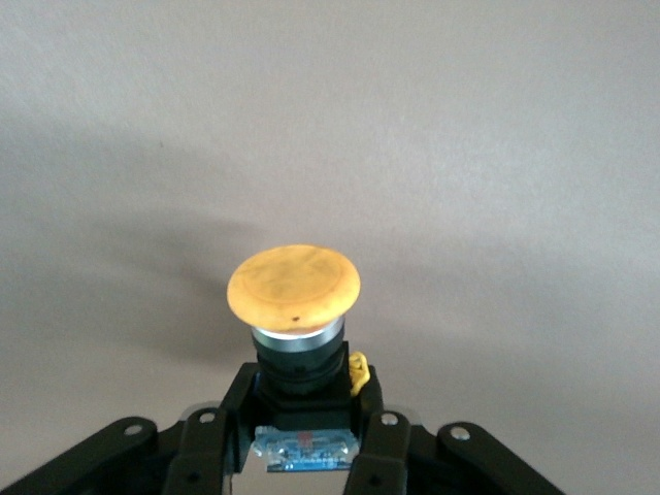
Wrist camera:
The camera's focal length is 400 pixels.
[request] depth from camera for the button at x=294, y=288
Use inches. Answer in a sentence.
[reply] It's roughly 4 inches from the lens.
[request] The button at x=294, y=288 and pixel x=486, y=306: distance, in inches? Tell me briefly.
[reply] Just about 6 inches.
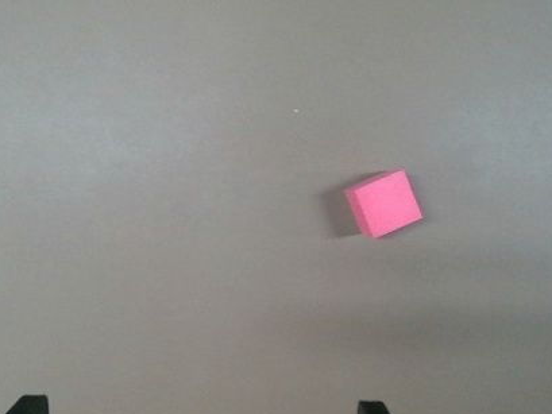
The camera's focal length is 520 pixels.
[request] depth from camera for the red cube at x=383, y=202
Use inches. Answer in a sentence.
[reply] It's roughly 23 inches from the lens.
[request] Pixel x=26, y=378 and the red cube at x=383, y=202: distance, in inches? Tell me briefly.
[reply] Just about 20 inches.
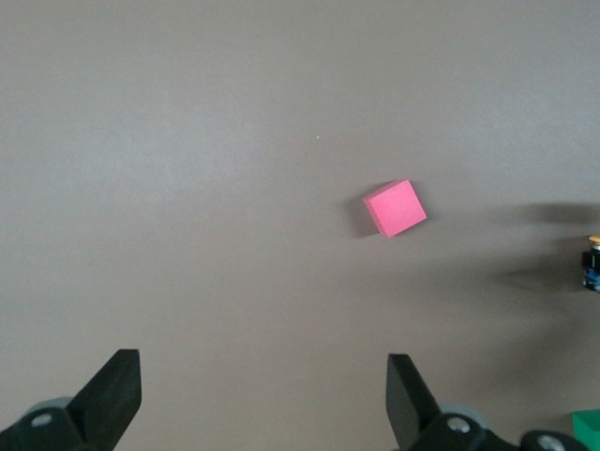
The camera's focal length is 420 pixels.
[request] depth from camera for pixel x=194, y=37
Use inches. Answer in a sentence.
[reply] It's roughly 24 inches from the lens.
[request] Pixel x=268, y=391 and pixel x=456, y=230: distance, in inches? Tell me briefly.
[reply] Just about 15 inches.
